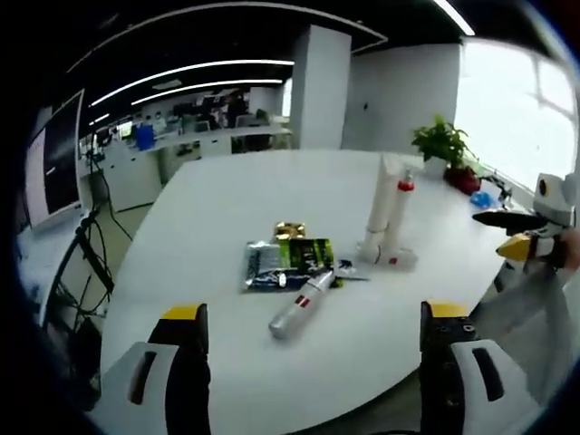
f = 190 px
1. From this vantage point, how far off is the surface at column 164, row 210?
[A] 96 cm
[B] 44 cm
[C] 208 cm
B
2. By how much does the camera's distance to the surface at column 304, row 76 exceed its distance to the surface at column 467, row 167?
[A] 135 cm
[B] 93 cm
A
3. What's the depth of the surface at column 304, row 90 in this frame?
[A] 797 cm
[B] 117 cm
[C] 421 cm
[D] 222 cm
D
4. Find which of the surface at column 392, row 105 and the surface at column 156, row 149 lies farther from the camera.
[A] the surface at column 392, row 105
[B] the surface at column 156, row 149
A
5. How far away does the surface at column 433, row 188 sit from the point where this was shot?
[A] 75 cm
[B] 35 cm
A
